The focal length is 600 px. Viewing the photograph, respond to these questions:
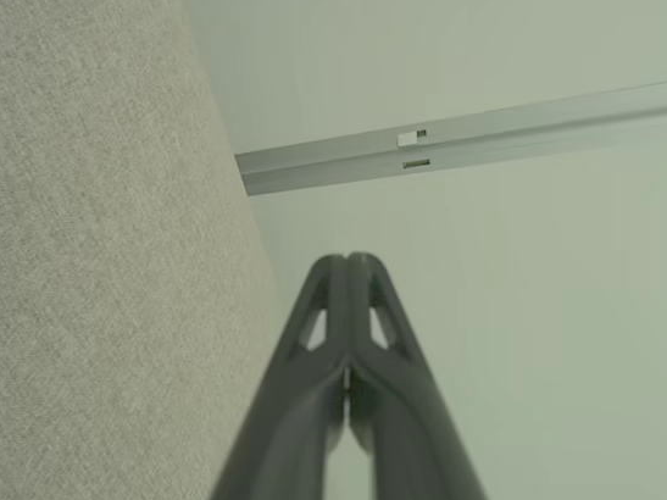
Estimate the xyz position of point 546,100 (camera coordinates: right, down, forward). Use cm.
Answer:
(25.0, -17.5, 70.0)

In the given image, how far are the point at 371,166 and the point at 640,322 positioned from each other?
1.461 ft

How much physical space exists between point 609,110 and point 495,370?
0.41 m

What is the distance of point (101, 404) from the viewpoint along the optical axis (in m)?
0.23

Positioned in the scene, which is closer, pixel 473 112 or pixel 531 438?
pixel 473 112

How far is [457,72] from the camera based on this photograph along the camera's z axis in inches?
27.24

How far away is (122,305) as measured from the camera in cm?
24.7

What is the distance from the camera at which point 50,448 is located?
7.77 inches

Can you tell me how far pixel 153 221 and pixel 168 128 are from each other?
0.197ft

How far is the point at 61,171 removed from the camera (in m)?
0.22

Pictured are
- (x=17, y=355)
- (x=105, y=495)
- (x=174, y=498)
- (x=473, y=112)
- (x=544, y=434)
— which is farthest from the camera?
(x=544, y=434)

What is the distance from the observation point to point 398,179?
758mm

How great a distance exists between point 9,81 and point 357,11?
0.53 metres

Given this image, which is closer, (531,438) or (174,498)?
(174,498)

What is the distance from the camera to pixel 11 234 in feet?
0.62

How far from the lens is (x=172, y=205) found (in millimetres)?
304

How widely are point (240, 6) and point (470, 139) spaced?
0.31 meters

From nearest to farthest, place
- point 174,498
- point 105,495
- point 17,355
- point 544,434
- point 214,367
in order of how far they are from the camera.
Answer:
point 17,355 < point 105,495 < point 174,498 < point 214,367 < point 544,434

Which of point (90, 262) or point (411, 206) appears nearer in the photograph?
point (90, 262)

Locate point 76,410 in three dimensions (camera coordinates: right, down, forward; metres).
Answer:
(-0.091, 0.057, 0.211)

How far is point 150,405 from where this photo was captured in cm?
25.7

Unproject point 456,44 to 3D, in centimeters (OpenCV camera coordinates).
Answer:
(13.9, -23.2, 67.6)

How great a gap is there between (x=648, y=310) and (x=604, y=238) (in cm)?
13.9
